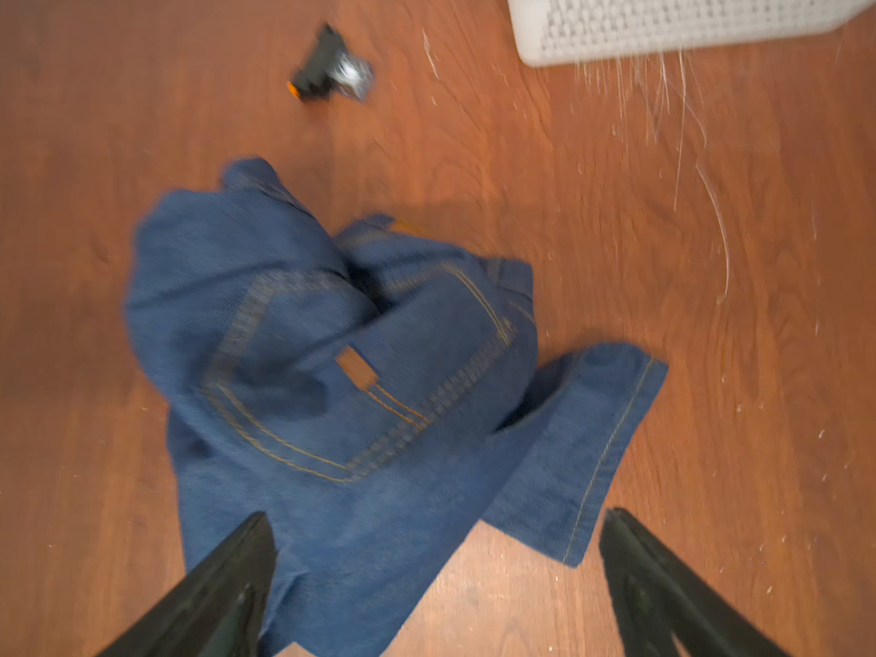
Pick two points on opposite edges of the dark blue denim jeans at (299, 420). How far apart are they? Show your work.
Physical span ≈ 31.2 cm
Edges: (138, 357), (590, 535)
Span in the image = √((590 − 138)² + (535 − 357)²) = 486 px
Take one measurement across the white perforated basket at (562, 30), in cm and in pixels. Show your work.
Physical span ≈ 27.3 cm
Edges: (514, 33), (813, 33)
Span in the image = 813 − 514 = 299 px
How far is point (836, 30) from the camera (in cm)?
33.1
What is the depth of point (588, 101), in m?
0.35
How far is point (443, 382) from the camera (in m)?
0.20
